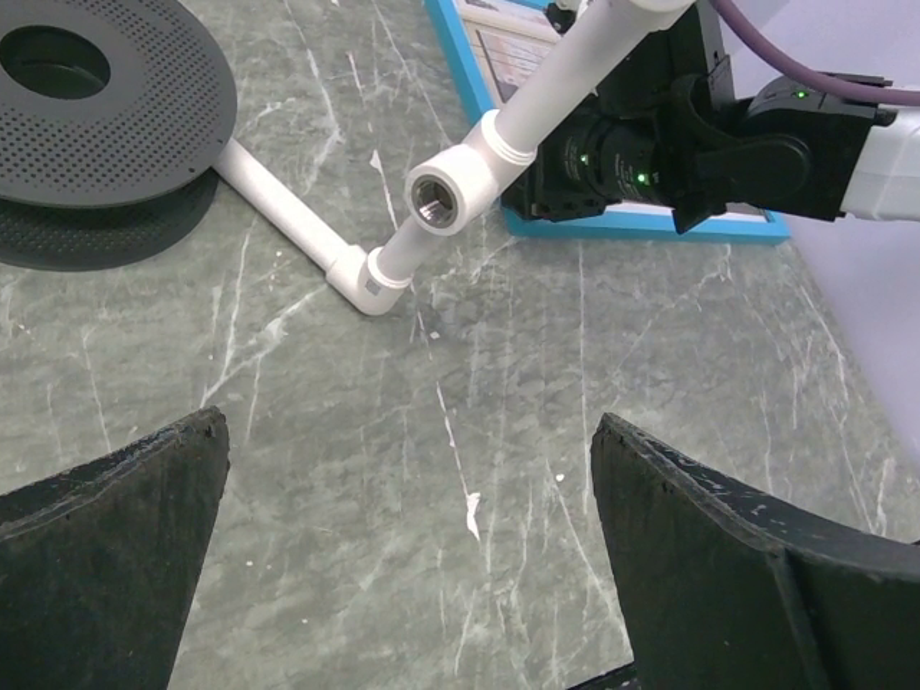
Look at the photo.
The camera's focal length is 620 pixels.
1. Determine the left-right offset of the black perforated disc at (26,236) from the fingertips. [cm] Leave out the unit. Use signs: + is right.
-23.4
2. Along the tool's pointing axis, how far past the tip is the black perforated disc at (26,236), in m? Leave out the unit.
0.195
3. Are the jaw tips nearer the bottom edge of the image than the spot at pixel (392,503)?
no
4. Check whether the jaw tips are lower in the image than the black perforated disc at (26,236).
yes
